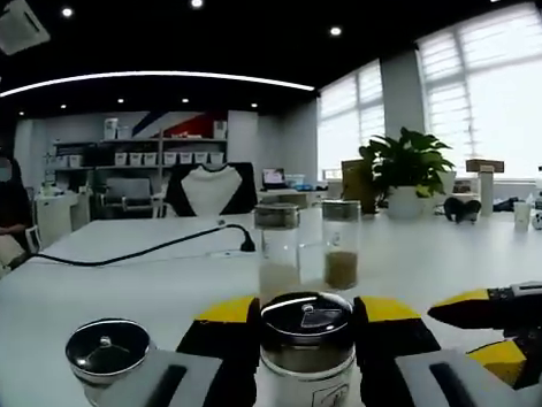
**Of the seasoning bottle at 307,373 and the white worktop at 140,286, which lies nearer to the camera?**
The seasoning bottle, it seems.

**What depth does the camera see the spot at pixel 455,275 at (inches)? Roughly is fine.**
Estimated at 11 in.

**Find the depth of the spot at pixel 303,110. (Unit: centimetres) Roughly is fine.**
Close to 476 cm.

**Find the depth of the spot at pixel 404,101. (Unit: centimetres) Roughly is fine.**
Its depth is about 240 cm.

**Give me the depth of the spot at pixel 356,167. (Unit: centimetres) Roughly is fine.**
That's 105 cm.

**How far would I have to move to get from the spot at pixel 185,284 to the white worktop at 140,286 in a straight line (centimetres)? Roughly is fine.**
Roughly 7 cm.

